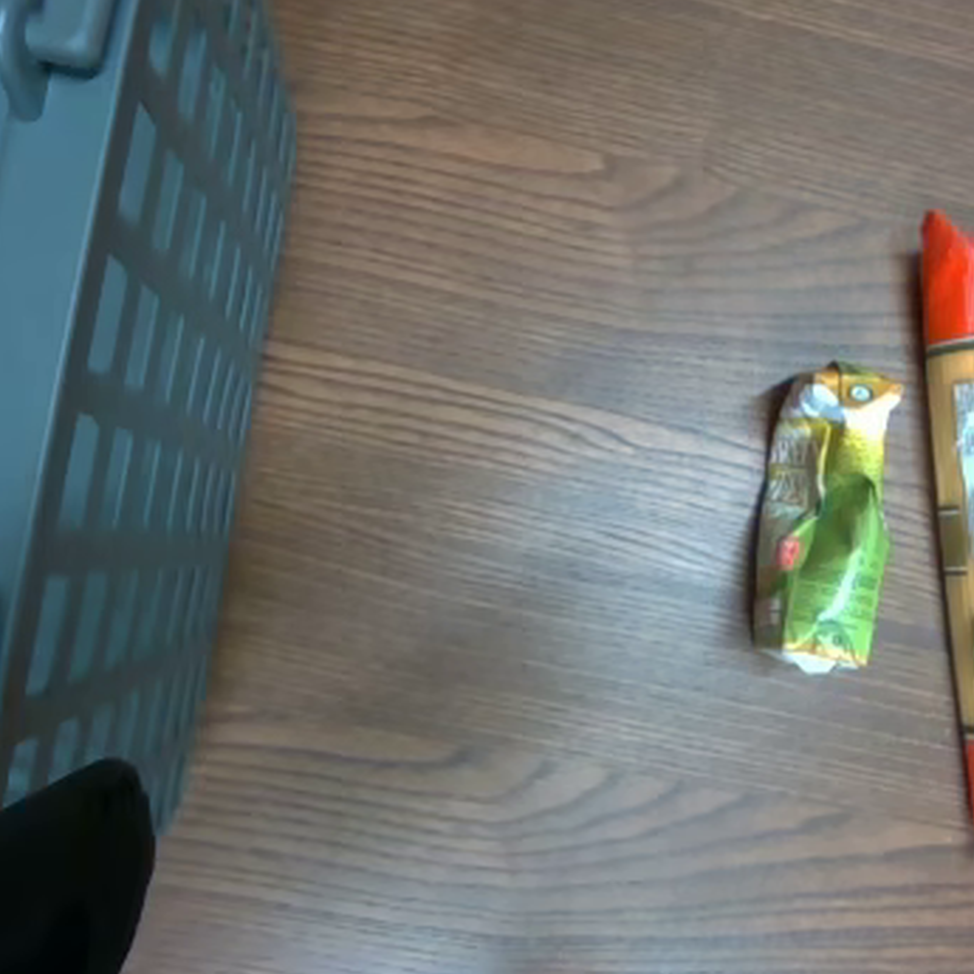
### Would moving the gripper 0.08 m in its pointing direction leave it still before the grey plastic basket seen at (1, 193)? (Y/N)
Y.

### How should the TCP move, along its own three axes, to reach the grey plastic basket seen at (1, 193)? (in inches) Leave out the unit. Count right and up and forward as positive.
(-4.5, 1.8, 4.2)

